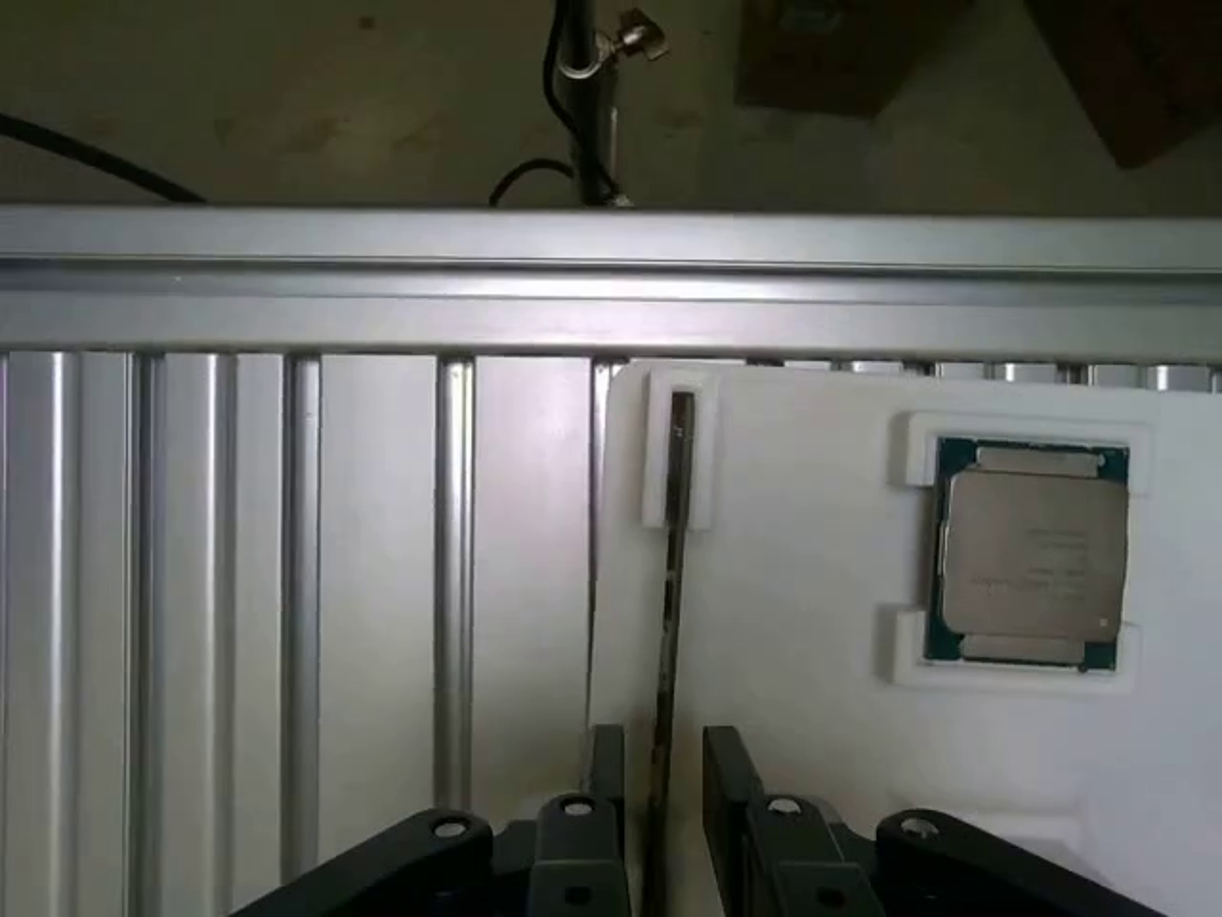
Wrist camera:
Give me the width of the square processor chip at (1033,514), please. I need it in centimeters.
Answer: About 4cm.
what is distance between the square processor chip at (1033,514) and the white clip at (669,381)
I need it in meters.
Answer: About 0.09m.
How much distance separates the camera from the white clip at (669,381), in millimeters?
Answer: About 163mm.
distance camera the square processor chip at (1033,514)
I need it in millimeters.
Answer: About 172mm.
